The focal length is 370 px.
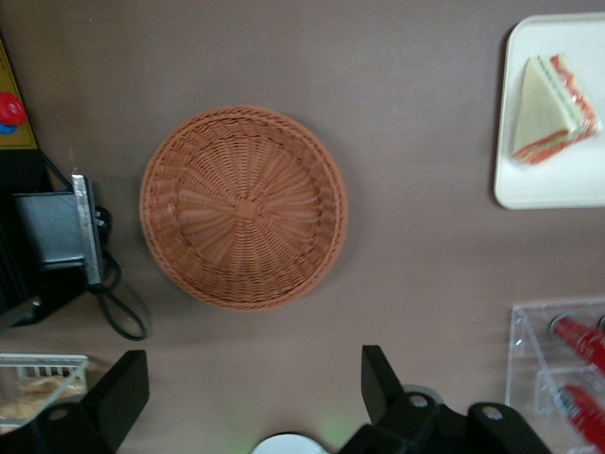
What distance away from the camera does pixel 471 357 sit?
63.3 cm

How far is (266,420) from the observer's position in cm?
66.3

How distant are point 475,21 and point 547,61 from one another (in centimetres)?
11.8

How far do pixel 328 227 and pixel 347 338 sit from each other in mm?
209

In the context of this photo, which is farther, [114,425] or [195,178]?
[195,178]

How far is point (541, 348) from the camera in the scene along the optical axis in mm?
629

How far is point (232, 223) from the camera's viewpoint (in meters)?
0.561

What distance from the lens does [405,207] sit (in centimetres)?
56.9

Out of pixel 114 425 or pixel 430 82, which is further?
pixel 430 82

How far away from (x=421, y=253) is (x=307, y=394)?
0.320 m

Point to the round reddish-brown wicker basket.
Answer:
(244, 207)

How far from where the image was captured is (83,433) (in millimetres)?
93

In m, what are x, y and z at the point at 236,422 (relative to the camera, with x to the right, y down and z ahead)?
(-0.124, 0.347, 0.664)

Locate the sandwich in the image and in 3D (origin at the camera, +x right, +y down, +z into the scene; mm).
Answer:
(553, 108), at (319, -158, 467)

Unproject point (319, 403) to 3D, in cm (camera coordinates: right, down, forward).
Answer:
(2.5, 30.7, 65.5)

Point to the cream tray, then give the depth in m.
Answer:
(548, 184), 0.560 m

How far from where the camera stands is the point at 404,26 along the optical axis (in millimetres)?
507

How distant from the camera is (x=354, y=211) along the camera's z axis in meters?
0.570

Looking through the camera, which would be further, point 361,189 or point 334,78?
point 361,189

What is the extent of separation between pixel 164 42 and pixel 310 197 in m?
0.300
